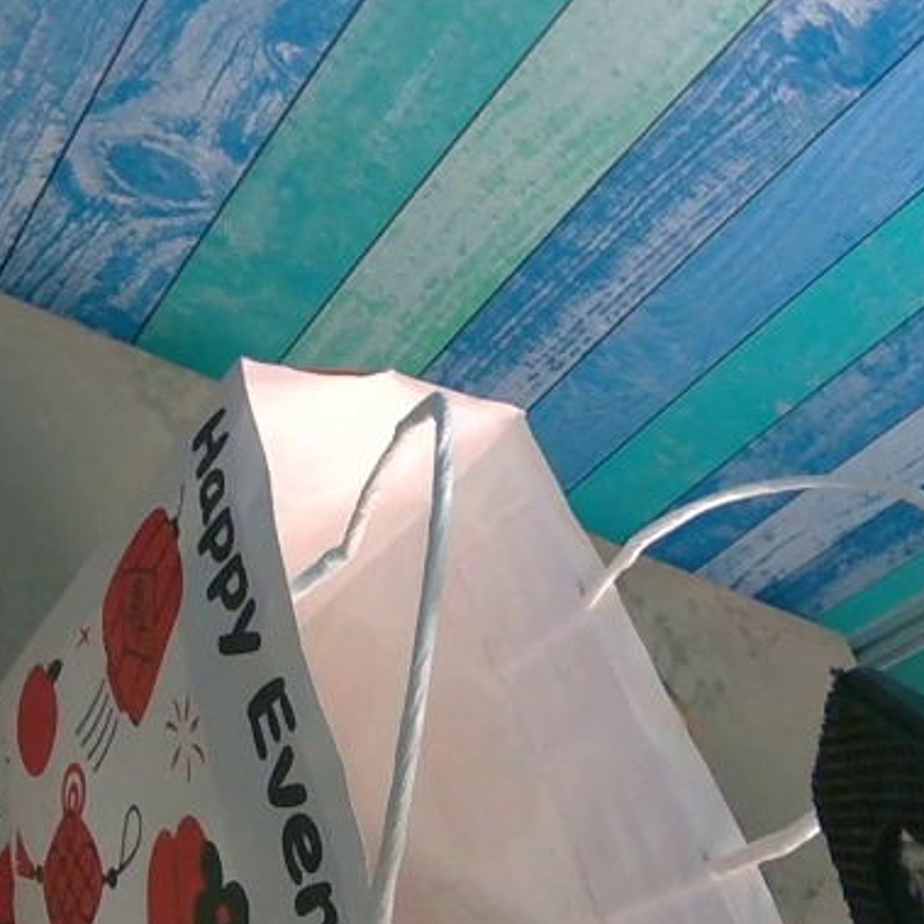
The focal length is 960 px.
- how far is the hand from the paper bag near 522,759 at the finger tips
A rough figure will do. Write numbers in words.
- twenty-three centimetres
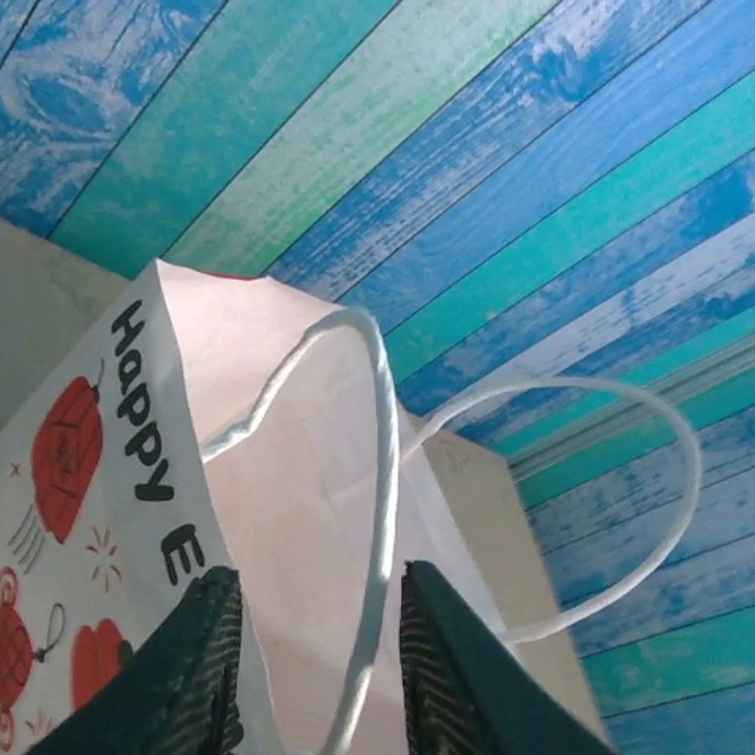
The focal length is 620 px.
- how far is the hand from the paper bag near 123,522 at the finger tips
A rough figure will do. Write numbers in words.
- eleven centimetres
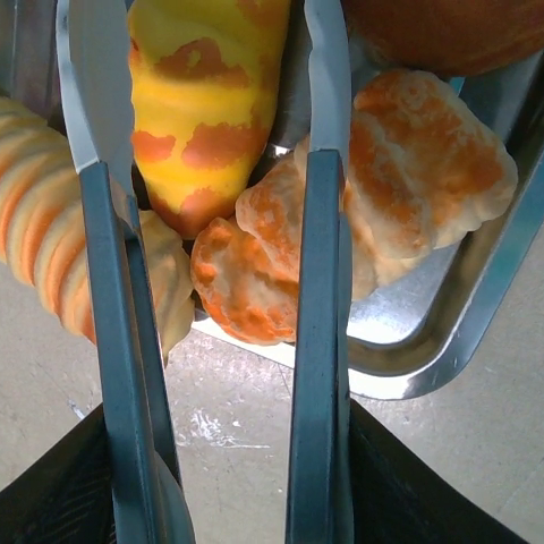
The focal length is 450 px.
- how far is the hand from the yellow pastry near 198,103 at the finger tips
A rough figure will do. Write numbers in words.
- eleven centimetres
